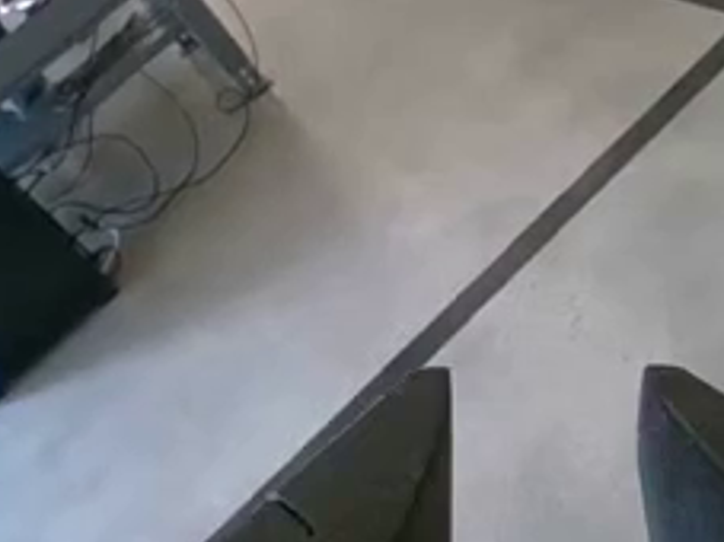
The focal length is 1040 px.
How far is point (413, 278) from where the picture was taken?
7.238ft

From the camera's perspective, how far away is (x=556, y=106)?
7.585 ft

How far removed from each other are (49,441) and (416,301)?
0.992 metres

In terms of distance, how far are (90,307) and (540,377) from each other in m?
1.444

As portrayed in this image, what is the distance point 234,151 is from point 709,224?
60.05 inches

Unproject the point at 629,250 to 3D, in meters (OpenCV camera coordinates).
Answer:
(0.508, -0.039, 1.912)

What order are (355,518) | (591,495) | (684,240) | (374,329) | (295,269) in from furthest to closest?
(295,269) → (374,329) → (684,240) → (591,495) → (355,518)

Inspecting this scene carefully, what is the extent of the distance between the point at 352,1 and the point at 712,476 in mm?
3208

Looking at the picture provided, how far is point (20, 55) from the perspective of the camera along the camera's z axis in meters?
2.761

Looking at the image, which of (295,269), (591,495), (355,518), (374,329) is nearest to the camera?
(355,518)

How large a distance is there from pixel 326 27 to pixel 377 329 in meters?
1.339

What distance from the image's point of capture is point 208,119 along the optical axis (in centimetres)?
317.7

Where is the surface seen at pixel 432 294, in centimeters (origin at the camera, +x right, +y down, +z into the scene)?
(15.0, 4.8, 213.6)

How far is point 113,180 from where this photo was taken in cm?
322.8

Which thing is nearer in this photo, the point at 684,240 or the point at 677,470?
the point at 677,470

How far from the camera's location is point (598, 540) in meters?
1.567

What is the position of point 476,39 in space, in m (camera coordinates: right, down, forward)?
(0.305, -0.607, 2.677)

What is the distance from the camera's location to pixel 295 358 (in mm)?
2247

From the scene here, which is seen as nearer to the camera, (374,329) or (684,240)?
(684,240)

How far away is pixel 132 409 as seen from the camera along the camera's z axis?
2443 mm

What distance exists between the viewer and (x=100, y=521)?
2253mm

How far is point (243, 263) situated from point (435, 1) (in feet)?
3.136
